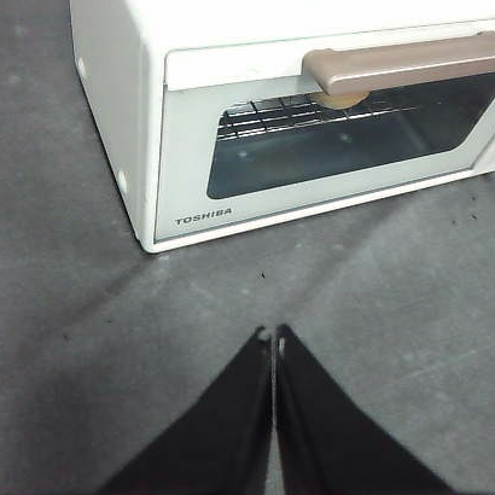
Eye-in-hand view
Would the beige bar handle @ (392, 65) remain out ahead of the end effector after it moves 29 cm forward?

No

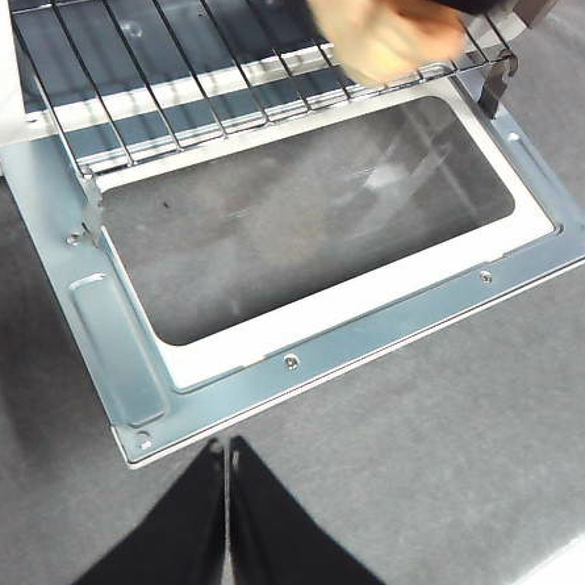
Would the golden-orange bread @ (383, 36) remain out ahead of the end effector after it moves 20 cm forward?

No

